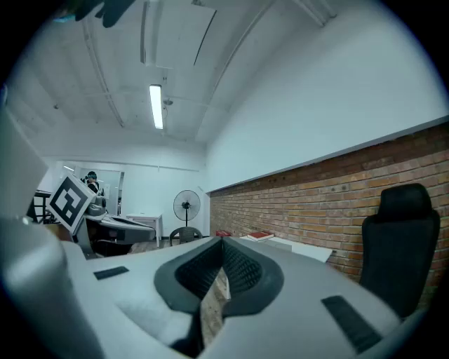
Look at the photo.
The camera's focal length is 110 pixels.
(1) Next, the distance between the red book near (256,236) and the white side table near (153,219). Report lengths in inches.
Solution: 93.2 inches
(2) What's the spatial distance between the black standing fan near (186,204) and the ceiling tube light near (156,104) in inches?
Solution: 86.7 inches
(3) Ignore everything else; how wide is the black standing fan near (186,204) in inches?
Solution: 28.1 inches
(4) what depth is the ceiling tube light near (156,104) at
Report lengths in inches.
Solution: 57.8 inches
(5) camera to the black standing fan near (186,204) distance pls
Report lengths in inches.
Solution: 96.4 inches
